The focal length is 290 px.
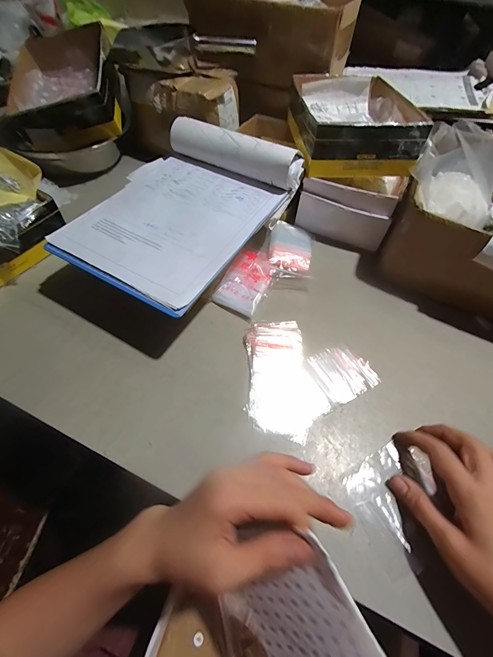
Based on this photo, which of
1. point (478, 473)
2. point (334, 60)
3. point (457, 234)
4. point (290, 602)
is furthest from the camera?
point (334, 60)

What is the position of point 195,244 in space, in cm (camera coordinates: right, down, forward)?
(-6.8, -11.1, 38.5)

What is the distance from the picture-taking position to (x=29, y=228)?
41.3cm

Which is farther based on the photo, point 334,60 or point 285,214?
point 334,60

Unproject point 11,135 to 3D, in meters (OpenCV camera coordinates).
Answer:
(-0.447, -0.367, 0.555)

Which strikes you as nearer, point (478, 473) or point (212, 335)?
point (478, 473)

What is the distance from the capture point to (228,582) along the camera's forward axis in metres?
0.193

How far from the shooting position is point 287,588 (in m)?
0.225

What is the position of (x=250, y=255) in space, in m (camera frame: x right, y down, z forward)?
(0.006, -0.117, 0.467)

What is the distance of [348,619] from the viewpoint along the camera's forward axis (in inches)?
7.82

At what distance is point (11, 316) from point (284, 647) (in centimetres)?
49.0

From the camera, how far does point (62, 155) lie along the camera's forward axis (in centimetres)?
55.9

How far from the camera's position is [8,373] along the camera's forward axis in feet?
1.180

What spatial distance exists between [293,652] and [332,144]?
1.891 feet

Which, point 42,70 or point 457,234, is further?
point 42,70

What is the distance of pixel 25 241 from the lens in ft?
1.380

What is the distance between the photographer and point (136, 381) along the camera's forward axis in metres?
0.354

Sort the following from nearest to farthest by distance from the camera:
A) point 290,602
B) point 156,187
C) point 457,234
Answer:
point 290,602 < point 457,234 < point 156,187

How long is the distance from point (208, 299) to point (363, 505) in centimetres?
31.5

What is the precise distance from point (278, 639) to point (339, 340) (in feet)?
1.027

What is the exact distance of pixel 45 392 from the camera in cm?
34.2

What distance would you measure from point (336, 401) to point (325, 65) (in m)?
0.663

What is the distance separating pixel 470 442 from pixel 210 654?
1.149 ft
